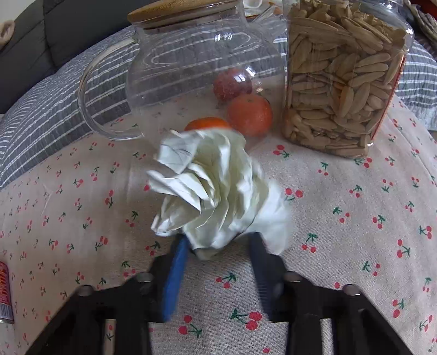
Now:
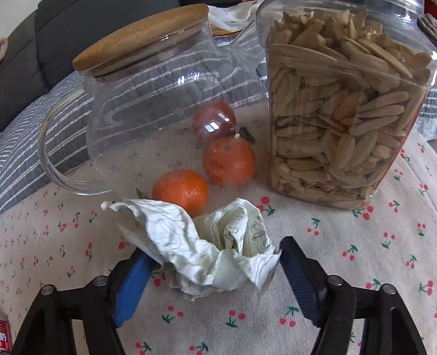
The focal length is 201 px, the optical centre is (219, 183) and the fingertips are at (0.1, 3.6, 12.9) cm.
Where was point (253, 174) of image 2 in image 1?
[270, 127]
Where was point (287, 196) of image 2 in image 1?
[299, 145]
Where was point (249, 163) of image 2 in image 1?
[267, 116]
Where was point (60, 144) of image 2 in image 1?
[81, 107]
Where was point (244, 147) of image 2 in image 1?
[264, 102]
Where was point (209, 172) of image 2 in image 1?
[234, 121]
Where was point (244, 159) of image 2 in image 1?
[264, 111]
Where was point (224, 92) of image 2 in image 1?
[245, 63]
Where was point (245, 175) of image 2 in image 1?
[264, 126]
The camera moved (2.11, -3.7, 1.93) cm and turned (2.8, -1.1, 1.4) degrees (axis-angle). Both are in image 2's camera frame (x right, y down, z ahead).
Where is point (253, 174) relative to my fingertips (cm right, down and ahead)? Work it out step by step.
Same point in image 1: (270, 127)
Lens distortion: too large to triangulate
Depth by eye ≈ 15.2 cm
Right of the camera = (x - centre x) × depth / focal length = (253 - 219) × 15.2 / 201 = 2.6 cm
Down from the camera = (y - centre y) × depth / focal length = (174 - 183) × 15.2 / 201 = -0.7 cm
Offset = (right, down, depth) - fingertips = (2.6, -0.7, 15.2) - (0.1, 3.6, 12.9) = (2.5, -4.3, 2.3) cm
Between the fingers? no
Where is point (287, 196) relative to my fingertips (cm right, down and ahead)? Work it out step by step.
Same point in image 1: (299, 145)
Lens distortion: too large to triangulate
Depth by eye ≈ 14.3 cm
Right of the camera ≈ 5.1 cm
Down from the camera ≈ 1.0 cm
Offset = (right, down, depth) - fingertips = (5.1, 1.0, 14.3) - (0.1, 3.6, 12.9) = (5.0, -2.6, 1.4) cm
Between the fingers? no
